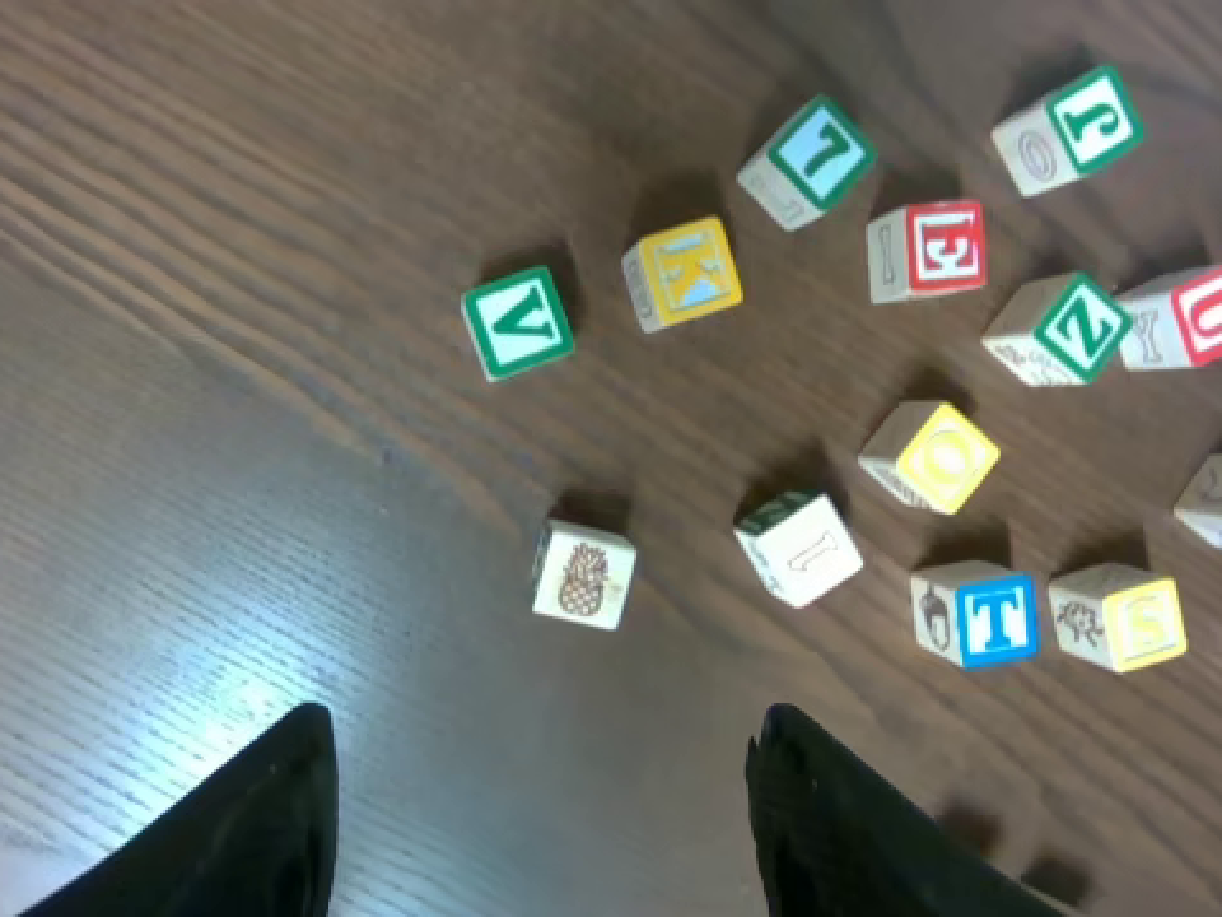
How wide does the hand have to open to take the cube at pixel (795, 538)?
3.4 cm
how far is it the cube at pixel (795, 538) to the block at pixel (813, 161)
13.0 cm
